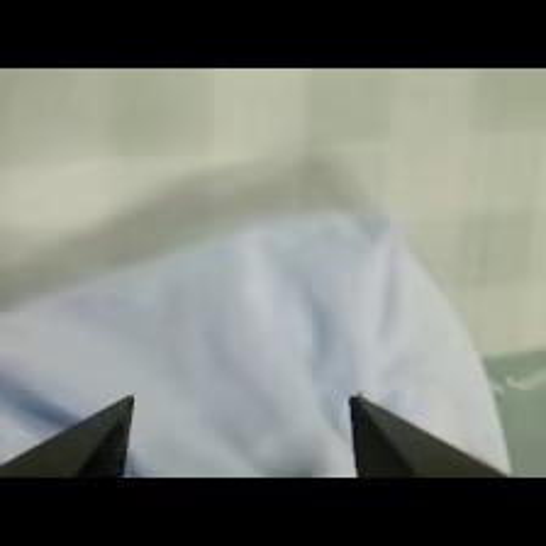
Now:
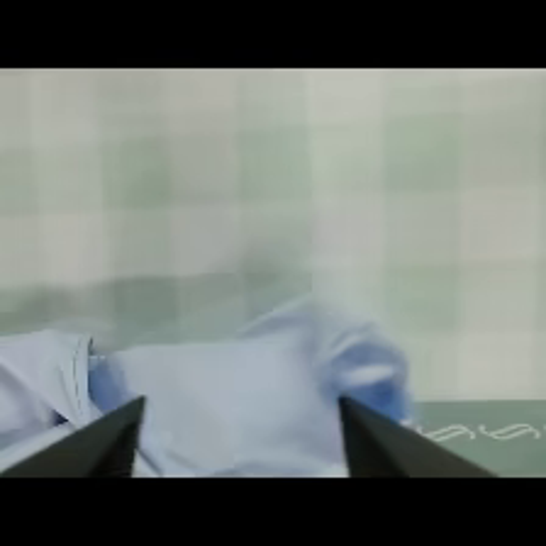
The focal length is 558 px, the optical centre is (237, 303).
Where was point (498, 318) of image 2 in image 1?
[287, 322]
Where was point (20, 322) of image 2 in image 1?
out of view
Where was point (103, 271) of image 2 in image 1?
out of view
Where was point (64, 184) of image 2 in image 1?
out of view
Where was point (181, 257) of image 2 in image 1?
out of view
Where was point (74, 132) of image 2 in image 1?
out of view
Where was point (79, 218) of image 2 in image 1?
out of view
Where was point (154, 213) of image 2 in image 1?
out of view
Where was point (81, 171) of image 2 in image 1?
out of view
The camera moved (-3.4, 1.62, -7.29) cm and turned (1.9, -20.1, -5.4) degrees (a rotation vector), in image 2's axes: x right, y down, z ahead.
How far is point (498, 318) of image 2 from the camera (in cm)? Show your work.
Match in image 1: (287, 322)
Lens distortion: small
Corrected for the turn = (287, 322) rotated by (-1.9, 20.1, 5.4) degrees = (497, 359)
Shift in y = 359 − 318 = 41 px
Pixels from centre = 359 − 303 = 56 px
Depth = (focal length × move down − pixels from centre × move ahead) ÷ shift = (558 × 1.62 − 56 × (-7.29)) ÷ 41 = (903.96 − (-408.24)) ÷ 41 = 1312.2 ÷ 41 = 32.0 cm
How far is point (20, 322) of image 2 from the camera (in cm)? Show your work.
Match in image 1: out of view, so can't triangulate
Depth ≈ 35.5 cm
